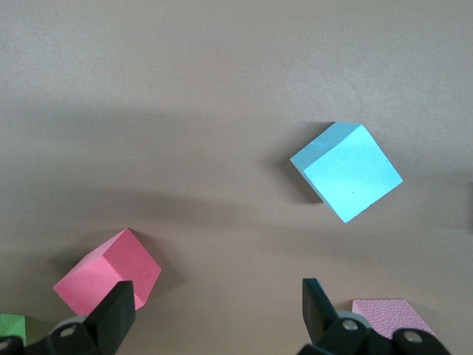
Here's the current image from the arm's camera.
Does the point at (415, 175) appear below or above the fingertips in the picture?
Above
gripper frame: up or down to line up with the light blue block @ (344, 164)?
up
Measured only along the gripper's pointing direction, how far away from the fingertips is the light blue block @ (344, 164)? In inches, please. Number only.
2.9
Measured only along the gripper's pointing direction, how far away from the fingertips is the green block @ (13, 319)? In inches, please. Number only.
5.7
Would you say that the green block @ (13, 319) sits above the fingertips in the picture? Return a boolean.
False
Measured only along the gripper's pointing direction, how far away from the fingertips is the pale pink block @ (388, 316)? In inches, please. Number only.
4.9
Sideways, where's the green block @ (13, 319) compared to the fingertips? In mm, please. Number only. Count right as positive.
-239
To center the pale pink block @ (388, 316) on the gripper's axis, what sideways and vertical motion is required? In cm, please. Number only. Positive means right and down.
[17.1, 10.1]
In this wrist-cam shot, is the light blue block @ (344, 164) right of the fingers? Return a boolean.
True
